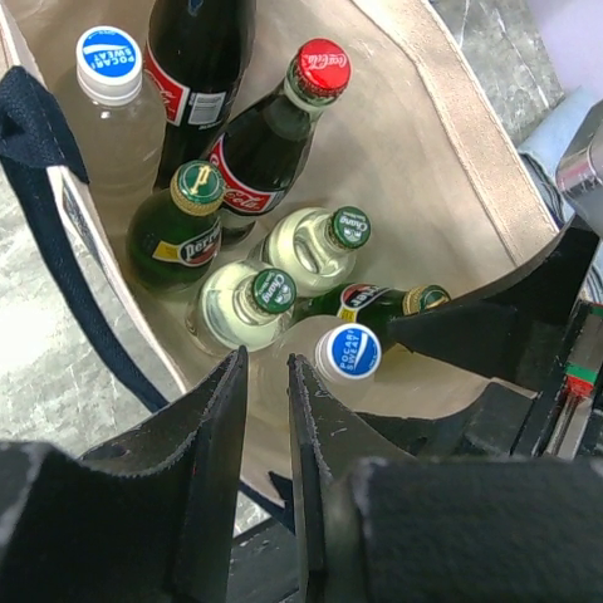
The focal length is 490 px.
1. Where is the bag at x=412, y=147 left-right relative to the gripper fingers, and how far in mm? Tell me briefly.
That's 80 mm to the right.
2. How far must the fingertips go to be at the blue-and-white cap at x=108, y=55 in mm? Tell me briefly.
About 177 mm.
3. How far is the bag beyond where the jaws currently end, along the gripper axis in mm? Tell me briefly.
183 mm along the approach axis.
